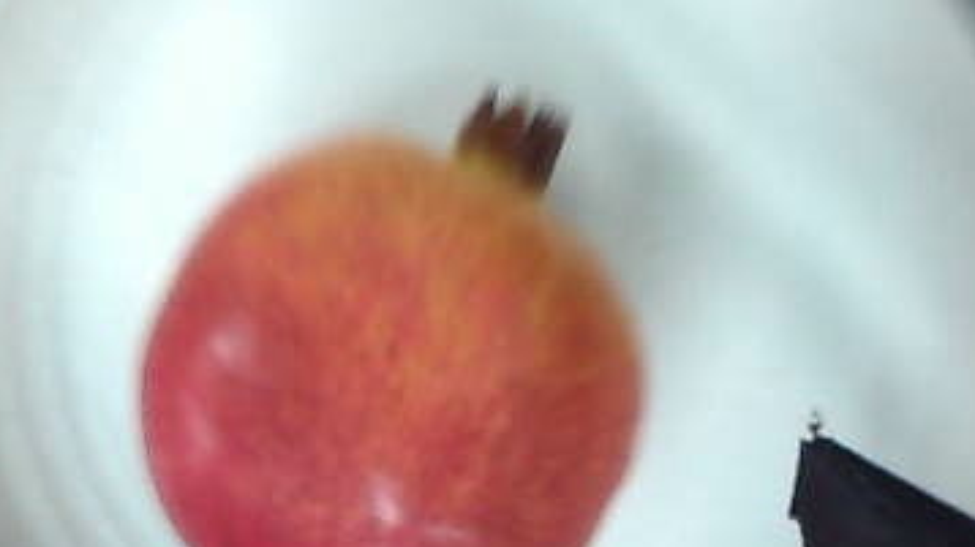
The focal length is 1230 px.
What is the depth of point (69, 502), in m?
0.239
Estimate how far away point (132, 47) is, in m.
0.234
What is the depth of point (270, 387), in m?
0.153
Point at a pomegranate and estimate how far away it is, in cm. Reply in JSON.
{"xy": [390, 385], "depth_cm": 15.1}
